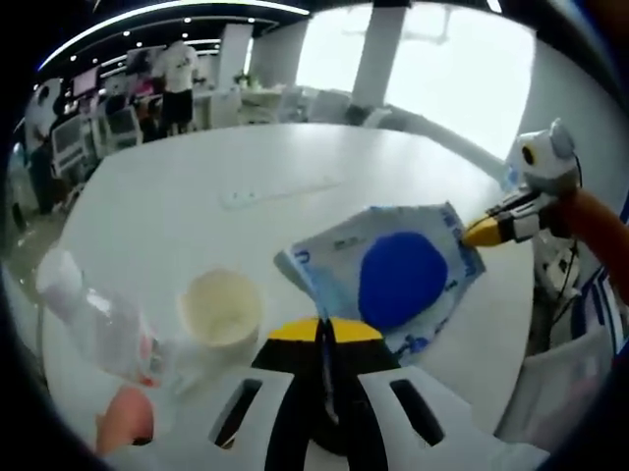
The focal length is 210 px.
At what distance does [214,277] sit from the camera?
6.28 inches

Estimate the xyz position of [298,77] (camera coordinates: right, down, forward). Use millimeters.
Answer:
(-514, -3215, 3471)

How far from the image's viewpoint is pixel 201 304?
144 mm

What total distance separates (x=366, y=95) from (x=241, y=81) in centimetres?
186.7

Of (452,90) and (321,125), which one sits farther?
(452,90)

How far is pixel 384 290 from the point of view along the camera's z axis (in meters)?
0.146

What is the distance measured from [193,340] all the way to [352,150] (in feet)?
2.474

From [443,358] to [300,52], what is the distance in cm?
491.9

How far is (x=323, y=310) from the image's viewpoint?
126 mm

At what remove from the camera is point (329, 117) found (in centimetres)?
232.5

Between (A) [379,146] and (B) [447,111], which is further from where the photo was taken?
(B) [447,111]

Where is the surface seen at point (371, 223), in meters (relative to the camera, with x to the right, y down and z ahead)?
(0.040, -0.006, 0.166)

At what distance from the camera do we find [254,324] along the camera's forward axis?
5.46 inches

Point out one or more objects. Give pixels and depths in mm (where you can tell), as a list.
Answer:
- clear plastic bottle (93, 319)
- white counter (197, 216): 320 mm
- blue disc (388, 278): 151 mm

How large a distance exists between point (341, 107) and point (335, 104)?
82 millimetres

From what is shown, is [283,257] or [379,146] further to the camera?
[379,146]

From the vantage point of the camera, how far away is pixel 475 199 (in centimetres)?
69.0

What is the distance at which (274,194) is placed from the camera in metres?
0.412
